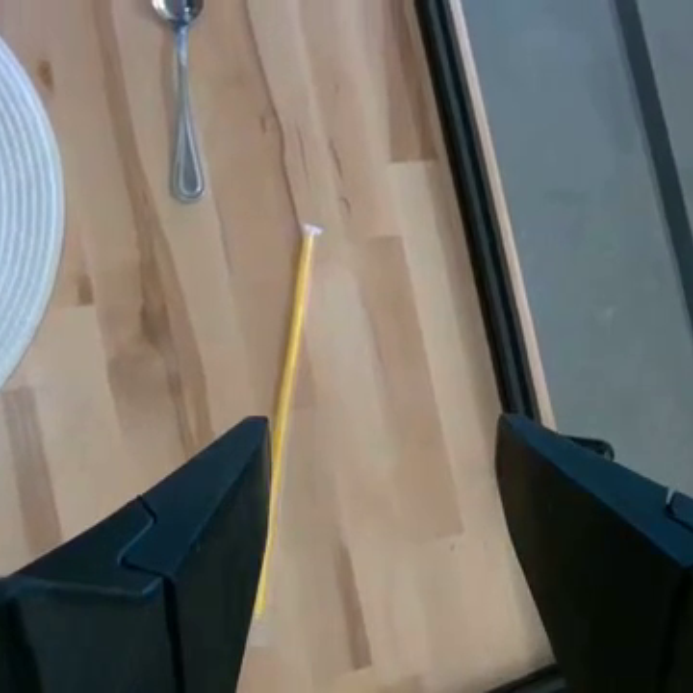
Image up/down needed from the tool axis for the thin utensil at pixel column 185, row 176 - up
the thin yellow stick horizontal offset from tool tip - 0.031 m left
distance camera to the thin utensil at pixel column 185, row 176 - 0.424 m
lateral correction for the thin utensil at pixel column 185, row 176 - left
